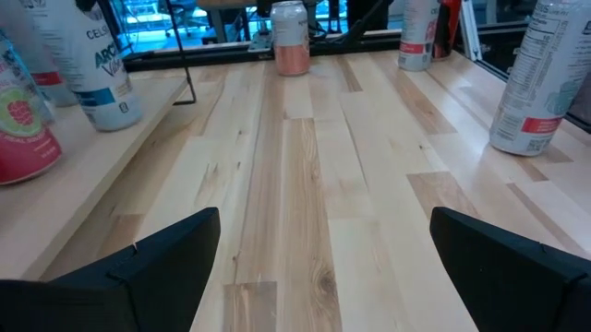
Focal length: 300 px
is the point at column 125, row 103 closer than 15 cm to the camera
No.
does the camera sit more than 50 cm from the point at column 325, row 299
No.
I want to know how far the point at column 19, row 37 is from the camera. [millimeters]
About 344 mm.
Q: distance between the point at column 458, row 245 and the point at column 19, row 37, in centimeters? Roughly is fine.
About 48 cm.
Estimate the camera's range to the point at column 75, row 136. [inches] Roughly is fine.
About 13 in.
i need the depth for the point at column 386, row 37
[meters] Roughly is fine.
About 0.65 m.
